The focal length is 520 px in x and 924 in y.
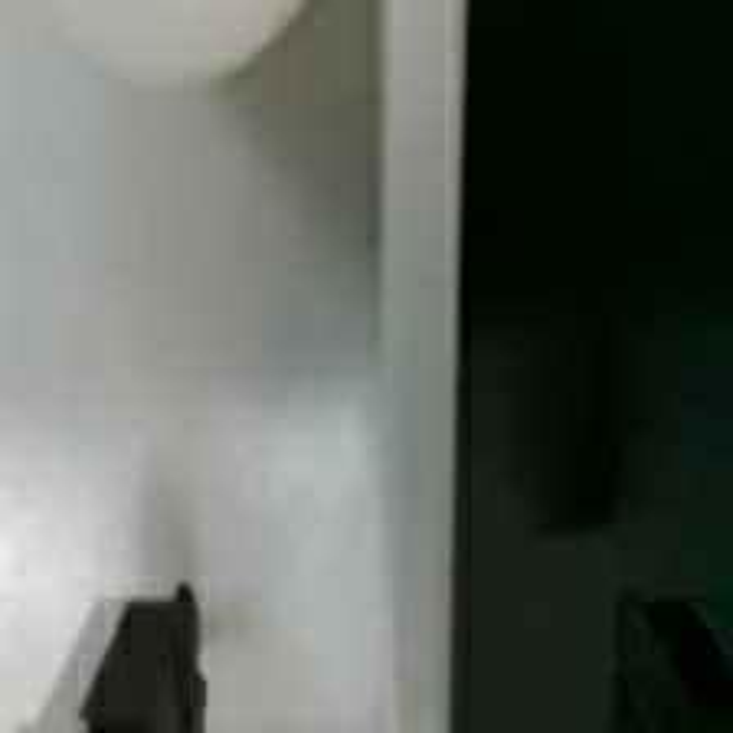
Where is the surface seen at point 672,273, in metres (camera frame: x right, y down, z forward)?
(0.050, -0.008, 0.086)

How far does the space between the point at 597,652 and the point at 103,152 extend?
0.100m

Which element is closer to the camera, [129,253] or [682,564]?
[129,253]

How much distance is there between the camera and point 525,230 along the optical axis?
0.082 metres

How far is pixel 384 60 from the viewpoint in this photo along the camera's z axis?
75 millimetres

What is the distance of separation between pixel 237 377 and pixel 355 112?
30mm

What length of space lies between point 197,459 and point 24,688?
4.1 centimetres

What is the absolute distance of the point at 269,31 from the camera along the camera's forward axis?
70mm

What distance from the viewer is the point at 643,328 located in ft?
0.287

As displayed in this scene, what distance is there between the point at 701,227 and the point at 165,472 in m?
0.091

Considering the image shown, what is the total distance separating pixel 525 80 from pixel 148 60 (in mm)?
54

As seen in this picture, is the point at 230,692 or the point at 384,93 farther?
the point at 230,692

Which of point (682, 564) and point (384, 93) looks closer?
point (384, 93)

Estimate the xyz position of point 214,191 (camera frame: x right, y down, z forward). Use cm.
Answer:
(-2.3, -1.4, 7.7)

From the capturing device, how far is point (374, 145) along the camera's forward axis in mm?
77

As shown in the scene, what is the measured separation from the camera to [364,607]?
0.095 m

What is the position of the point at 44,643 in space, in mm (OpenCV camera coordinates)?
(-57, 28, 91)

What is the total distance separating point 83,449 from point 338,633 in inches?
1.85

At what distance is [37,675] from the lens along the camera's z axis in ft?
0.302

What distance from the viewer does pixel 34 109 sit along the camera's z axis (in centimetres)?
7.2

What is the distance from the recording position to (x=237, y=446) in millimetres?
86
